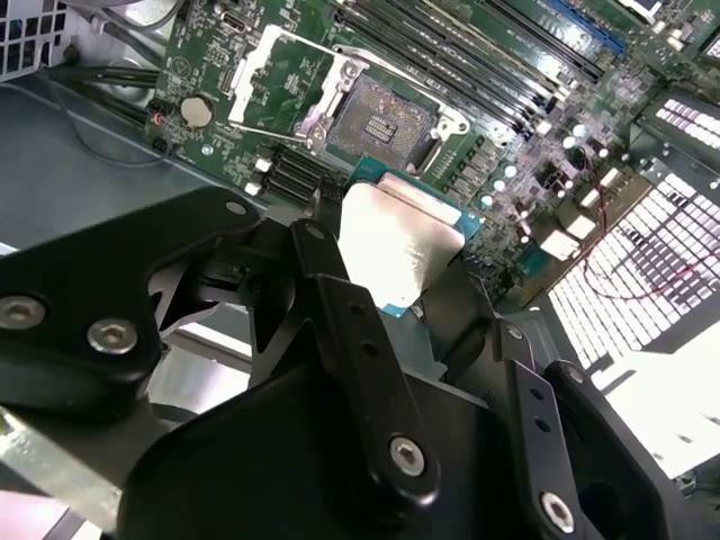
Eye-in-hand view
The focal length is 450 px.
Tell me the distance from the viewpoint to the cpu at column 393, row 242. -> 14.8 cm
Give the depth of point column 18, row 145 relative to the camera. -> 25.3 cm
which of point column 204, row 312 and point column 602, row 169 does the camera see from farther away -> point column 602, row 169
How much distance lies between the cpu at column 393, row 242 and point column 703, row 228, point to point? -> 19.6 cm
